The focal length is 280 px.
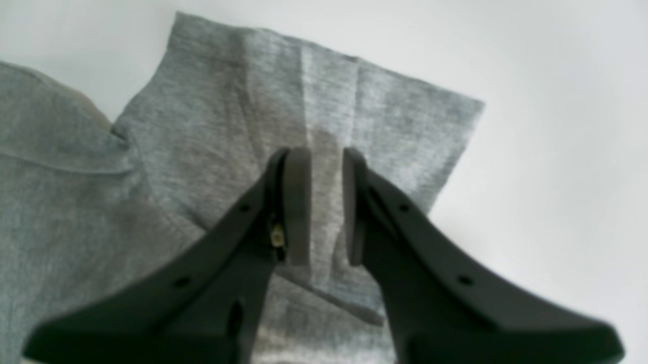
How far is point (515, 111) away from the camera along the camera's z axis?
125mm

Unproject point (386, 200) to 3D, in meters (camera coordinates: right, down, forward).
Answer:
(0.019, 0.006, 0.084)

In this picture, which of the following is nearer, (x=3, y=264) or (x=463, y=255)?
(x=463, y=255)

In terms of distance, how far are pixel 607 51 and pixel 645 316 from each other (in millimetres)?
114

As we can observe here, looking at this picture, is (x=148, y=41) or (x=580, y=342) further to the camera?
(x=148, y=41)

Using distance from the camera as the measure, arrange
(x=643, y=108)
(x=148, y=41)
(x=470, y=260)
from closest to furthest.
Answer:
(x=470, y=260) < (x=643, y=108) < (x=148, y=41)

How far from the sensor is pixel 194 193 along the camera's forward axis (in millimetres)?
145

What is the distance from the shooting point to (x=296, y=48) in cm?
14.3

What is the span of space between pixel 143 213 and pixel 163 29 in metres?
0.11

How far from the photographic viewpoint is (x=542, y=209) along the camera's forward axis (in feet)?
0.39

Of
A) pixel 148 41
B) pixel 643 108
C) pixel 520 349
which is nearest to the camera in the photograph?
pixel 520 349

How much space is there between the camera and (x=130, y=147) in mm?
152

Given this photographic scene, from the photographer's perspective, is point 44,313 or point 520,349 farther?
point 44,313

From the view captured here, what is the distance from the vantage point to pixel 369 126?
0.436 feet

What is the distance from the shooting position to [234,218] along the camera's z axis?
0.260 ft

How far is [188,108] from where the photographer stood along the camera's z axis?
0.499 feet

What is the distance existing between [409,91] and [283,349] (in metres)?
0.12

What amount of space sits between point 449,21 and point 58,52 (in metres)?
0.23

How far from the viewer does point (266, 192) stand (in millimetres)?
90

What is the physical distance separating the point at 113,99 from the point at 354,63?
0.14m

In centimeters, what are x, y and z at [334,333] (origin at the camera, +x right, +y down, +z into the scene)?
(0.4, 5.9, 10.8)

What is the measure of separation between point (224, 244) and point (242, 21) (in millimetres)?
137

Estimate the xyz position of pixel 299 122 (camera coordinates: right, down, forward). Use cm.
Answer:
(-1.2, -3.0, 13.8)
